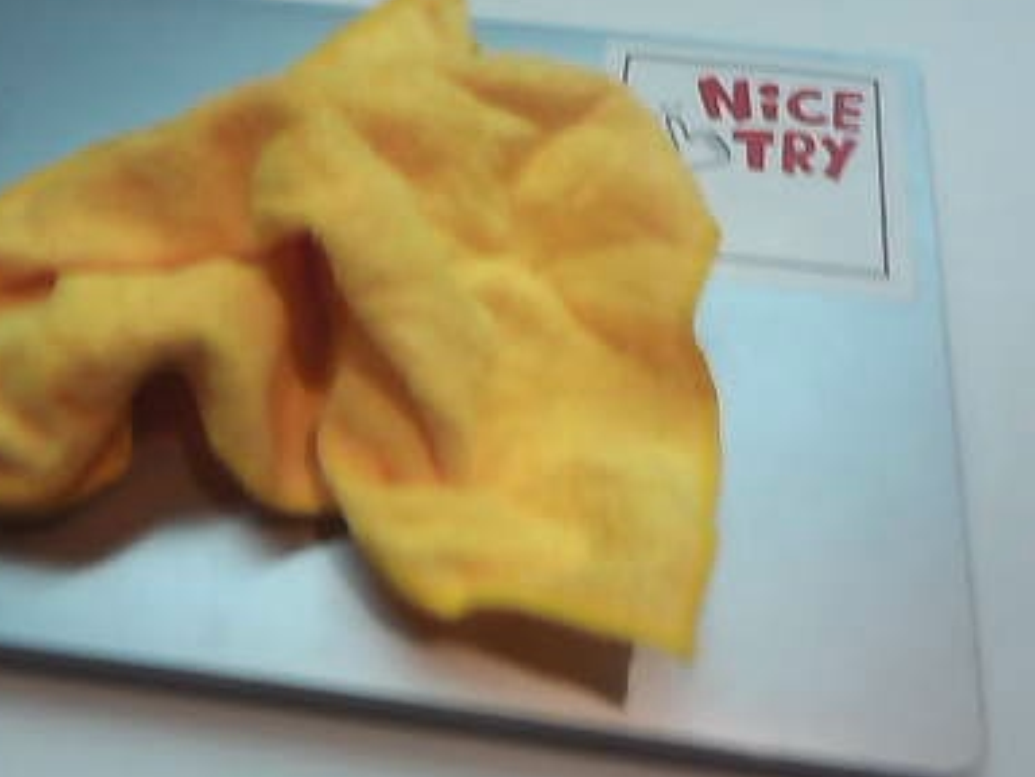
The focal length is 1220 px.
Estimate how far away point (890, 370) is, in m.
0.324
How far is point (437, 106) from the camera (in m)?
0.298
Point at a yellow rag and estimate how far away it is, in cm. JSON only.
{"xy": [416, 260], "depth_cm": 27.2}
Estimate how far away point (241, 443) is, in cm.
28.3
